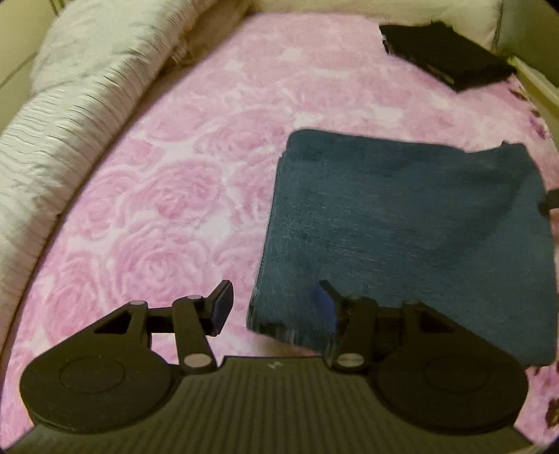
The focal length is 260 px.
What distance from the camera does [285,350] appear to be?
202 mm

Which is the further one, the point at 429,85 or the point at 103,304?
the point at 429,85

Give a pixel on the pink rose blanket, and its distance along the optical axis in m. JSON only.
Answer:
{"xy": [175, 192], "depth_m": 0.307}

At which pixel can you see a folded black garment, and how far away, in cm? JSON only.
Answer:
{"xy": [447, 59], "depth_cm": 33.6}

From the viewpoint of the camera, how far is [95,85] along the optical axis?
0.302 metres

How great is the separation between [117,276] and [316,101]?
1.206 ft

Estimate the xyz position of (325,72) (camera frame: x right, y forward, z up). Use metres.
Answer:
(0.083, 0.401, 0.287)

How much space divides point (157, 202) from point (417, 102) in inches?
16.34

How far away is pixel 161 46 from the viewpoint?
1.190ft

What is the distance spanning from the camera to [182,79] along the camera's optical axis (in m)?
0.452

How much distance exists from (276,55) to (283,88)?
0.147 metres

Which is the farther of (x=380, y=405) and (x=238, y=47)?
(x=238, y=47)

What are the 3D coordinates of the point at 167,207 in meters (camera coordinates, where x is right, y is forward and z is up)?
(-0.137, 0.298, 0.030)

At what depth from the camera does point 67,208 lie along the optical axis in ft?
1.062

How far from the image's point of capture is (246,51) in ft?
1.566

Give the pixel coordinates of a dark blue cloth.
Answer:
[402,227]

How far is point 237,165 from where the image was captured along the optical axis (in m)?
0.313

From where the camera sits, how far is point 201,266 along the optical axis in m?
0.254

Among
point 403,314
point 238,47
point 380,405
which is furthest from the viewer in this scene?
point 238,47

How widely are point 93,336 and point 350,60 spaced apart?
551 millimetres

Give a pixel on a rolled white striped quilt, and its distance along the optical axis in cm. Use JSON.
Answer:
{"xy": [70, 122], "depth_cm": 28.4}
